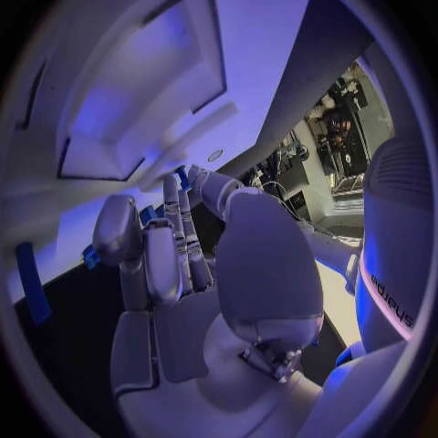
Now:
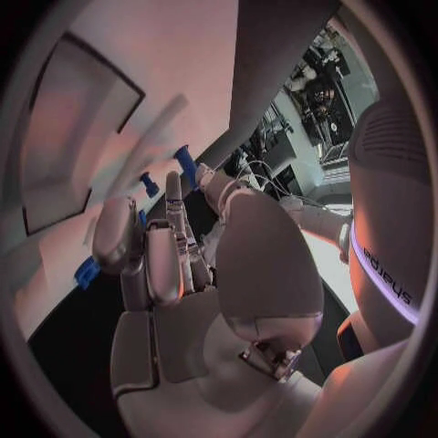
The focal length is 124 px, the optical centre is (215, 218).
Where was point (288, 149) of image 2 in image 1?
[302, 174]
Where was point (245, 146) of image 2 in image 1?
[262, 165]
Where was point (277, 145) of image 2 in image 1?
[291, 169]
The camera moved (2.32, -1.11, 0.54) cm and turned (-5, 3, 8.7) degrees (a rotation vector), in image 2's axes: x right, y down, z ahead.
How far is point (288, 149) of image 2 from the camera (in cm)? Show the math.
Same point in image 1: (302, 174)
Lens distortion: too large to triangulate
Estimated depth ≈ 134.6 cm
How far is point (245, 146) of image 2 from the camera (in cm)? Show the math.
Same point in image 1: (262, 165)
Lens distortion: too large to triangulate
Estimated depth ≈ 70.2 cm
